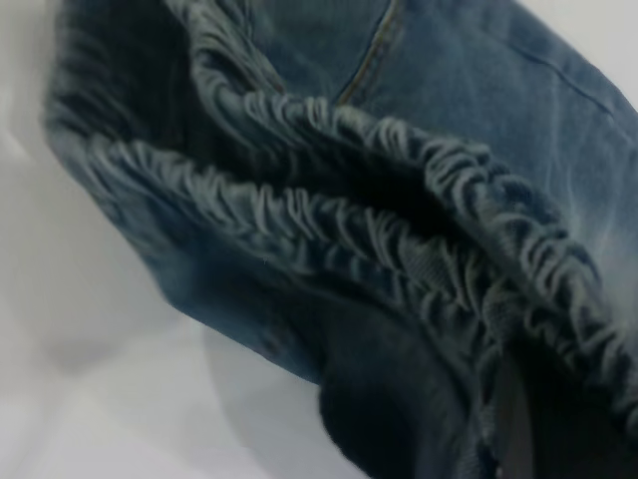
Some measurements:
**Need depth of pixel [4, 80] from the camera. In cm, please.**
It's 17.2cm away.

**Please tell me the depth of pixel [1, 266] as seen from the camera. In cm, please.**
17.4cm, roughly.

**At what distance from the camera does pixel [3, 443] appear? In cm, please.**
Somewhere near 17.8cm.

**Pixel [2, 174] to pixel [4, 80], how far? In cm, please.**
Somewhere around 2.6cm.

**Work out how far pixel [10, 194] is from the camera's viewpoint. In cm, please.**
Around 17.5cm.

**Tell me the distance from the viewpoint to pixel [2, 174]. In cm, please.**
It's about 17.4cm away.

